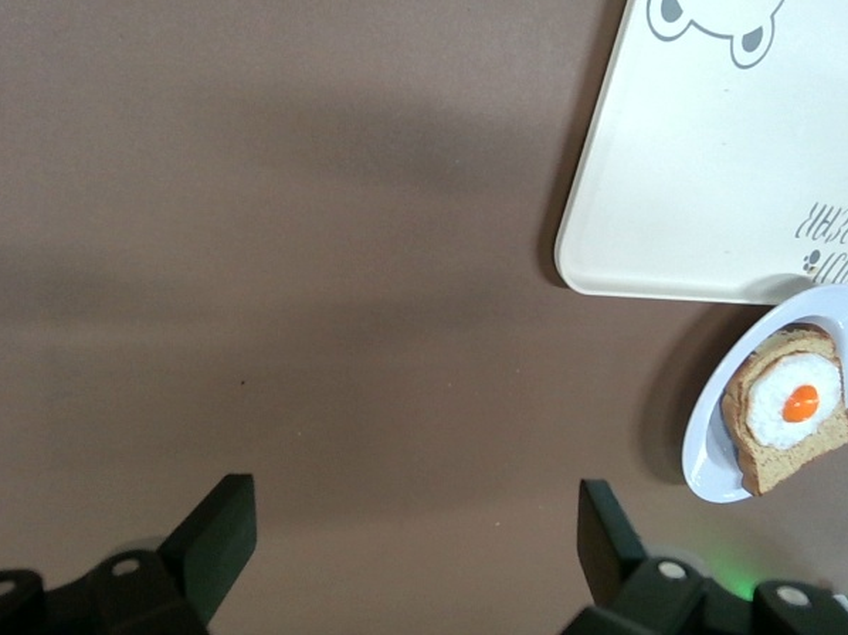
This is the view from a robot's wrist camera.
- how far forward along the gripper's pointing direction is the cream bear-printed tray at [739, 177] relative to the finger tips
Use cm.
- 22.9 centimeters or so.
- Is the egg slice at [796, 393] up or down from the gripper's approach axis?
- Move the gripper down.
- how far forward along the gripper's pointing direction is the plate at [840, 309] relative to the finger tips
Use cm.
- 29.0 centimeters or so.
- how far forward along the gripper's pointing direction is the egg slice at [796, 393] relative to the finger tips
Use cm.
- 29.0 centimeters or so.
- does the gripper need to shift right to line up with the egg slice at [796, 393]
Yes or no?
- yes
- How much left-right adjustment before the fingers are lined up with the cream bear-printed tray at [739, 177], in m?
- About 0.210 meters to the right.
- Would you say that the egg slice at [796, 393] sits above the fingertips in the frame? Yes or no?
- Yes.
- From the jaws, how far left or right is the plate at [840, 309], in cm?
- My estimate is 33.0 centimeters to the right.
